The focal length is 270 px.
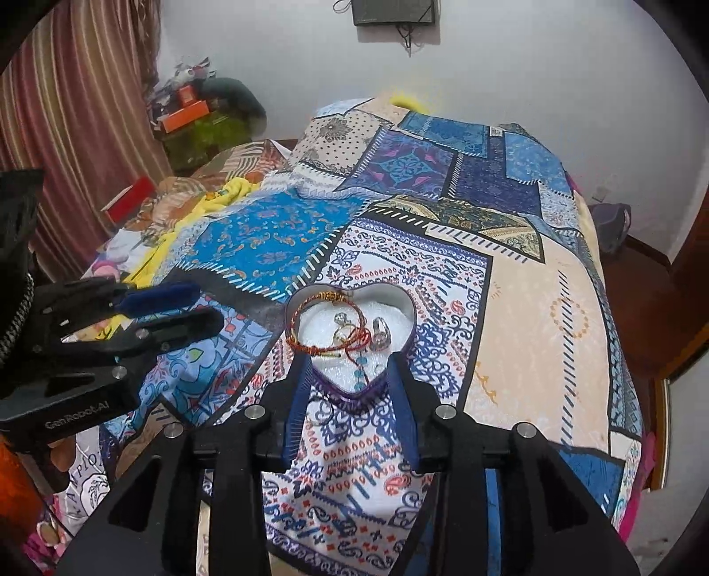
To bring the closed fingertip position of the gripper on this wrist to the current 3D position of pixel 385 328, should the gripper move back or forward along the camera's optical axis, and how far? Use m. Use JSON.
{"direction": "forward", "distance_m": 0.068}

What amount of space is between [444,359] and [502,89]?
1.42 m

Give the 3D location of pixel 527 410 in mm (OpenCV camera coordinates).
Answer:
(145, 93, 168)

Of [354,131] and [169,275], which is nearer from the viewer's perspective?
[169,275]

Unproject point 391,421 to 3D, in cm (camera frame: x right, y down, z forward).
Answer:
(3.2, 8.9, 17.4)

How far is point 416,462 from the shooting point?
0.07 metres

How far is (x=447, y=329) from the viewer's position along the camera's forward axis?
0.23 meters

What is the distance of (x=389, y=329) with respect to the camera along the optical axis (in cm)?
20.0

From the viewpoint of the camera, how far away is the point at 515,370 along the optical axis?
195 mm

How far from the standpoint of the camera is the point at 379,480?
144 mm

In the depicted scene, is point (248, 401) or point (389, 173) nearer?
point (248, 401)

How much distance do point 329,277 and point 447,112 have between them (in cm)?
135.6

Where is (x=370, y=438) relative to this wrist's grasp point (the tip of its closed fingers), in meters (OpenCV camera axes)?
(0.016, 0.061, 0.037)

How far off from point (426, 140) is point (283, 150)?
599mm

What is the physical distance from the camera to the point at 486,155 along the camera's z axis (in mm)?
573

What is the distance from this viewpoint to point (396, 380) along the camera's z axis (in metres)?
0.10

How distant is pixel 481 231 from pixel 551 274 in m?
0.11

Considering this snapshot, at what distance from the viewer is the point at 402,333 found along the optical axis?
0.19 metres

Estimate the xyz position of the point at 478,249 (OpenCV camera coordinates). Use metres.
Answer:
(0.155, -0.051, 0.290)

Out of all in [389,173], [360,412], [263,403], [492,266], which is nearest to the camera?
[263,403]

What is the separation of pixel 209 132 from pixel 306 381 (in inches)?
67.66

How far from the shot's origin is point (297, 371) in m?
0.10

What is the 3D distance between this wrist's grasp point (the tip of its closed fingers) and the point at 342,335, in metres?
0.07

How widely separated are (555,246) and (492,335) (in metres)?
0.21

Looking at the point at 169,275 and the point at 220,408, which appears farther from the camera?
the point at 169,275

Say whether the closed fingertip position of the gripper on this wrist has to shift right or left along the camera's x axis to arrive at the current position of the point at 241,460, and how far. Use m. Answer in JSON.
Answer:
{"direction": "left", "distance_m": 0.028}

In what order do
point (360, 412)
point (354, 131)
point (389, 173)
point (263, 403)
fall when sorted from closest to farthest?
point (263, 403) < point (360, 412) < point (389, 173) < point (354, 131)
